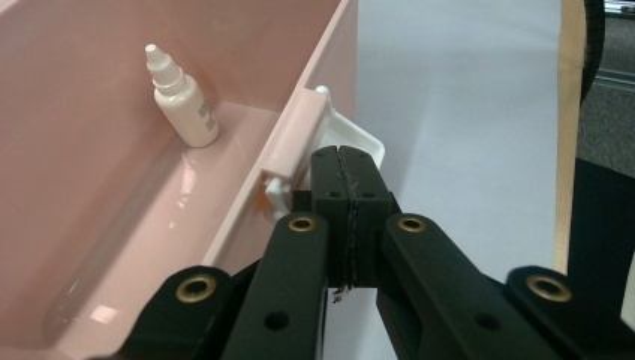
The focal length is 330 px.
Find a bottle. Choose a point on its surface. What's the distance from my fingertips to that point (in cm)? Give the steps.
Where the fingertips would meet: at (331, 166), depth ≈ 10.8 cm
Bottle: at (178, 98), depth ≈ 21.4 cm
Ahead = object depth - fingertip depth = 21.4 - 10.8 = 10.6 cm
Right of the fingertips ≈ -9.6 cm
Down from the fingertips ≈ -5.0 cm
Distance = √(ahead² + right² + down²) = √(10.6² + (-9.6)² + (-5.0)²) = 15.1 cm
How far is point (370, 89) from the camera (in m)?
0.27
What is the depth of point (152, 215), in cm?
23.0
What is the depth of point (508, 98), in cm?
25.6
